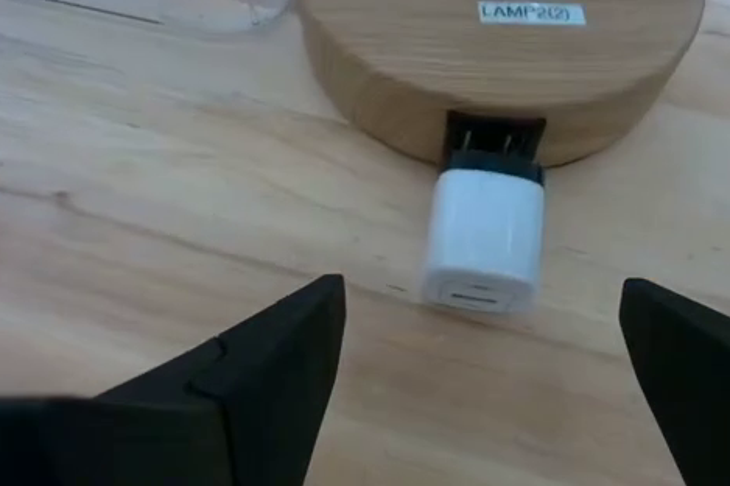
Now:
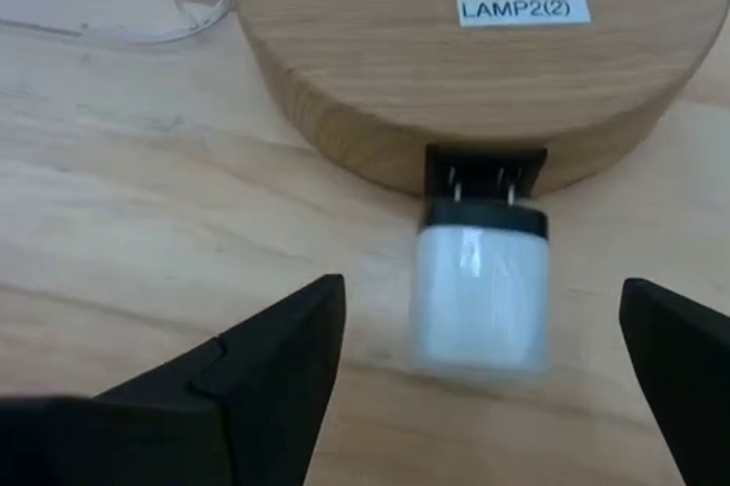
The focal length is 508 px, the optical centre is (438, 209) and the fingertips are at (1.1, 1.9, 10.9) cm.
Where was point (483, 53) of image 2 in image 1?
[497, 42]
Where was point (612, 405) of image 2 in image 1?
[598, 345]
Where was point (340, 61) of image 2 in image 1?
[380, 41]
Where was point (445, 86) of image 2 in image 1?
[466, 65]
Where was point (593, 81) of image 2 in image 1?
[588, 68]
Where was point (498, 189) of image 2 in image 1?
[505, 150]
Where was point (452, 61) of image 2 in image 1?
[471, 46]
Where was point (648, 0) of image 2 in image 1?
[634, 11]
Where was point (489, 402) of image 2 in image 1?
[491, 331]
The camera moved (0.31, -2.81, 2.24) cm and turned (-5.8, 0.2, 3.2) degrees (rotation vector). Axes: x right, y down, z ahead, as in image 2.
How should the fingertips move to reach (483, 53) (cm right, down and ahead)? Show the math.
In image 1: (497, 42)
Lens distortion: small
Without the rotation = (497, 42) rotated by (5.8, -0.2, -3.2) degrees = (486, -20)
Disparity in y = -20 - 53 = -73 px
Pixels from centre = -20 - 209 = -229 px
Depth = (focal length · move down - pixels from centre · move ahead) / disparity = (508 · (-2.81) - (-229) · 2.24) / (-73) = (-1427.48 - (-512.96)) / (-73) = -914.52 / (-73) = 12.5 cm
Right of the camera = (x - centre x) · depth / focal length = (483 - 438) · 12.5 / 508 = 1.1 cm
Down from the camera = (y - centre y) · depth / focal length = (53 - 209) · 12.5 / 508 = -3.8 cm
From the fingertips = (right, down, depth) - fingertips = (1.1, -3.8, 12.5) - (1.1, 1.9, 10.9) = (0.0, -5.7, 1.6) cm
Between the fingers? no
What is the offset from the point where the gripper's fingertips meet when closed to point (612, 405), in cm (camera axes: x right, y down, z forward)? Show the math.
In image 1: (598, 345)
Lens distortion: small
Without the rotation = (598, 345) rotated by (5.8, -0.2, -3.2) degrees = (599, 282)
Disparity in y = 282 - 405 = -123 px
Pixels from centre = 282 - 209 = 73 px
Depth = (focal length · move down - pixels from centre · move ahead) / disparity = (508 · (-2.81) - 73 · 2.24) / (-123) = (-1427.48 - 163.52) / (-123) = -1591 / (-123) = 12.9 cm
Right of the camera = (x - centre x) · depth / focal length = (612 - 438) · 12.9 / 508 = 4.4 cm
Down from the camera = (y - centre y) · depth / focal length = (405 - 209) · 12.9 / 508 = 5.0 cm
From the fingertips = (right, down, depth) - fingertips = (4.4, 5.0, 12.9) - (1.1, 1.9, 10.9) = (3.3, 3.1, 2.0) cm
Between the fingers? no
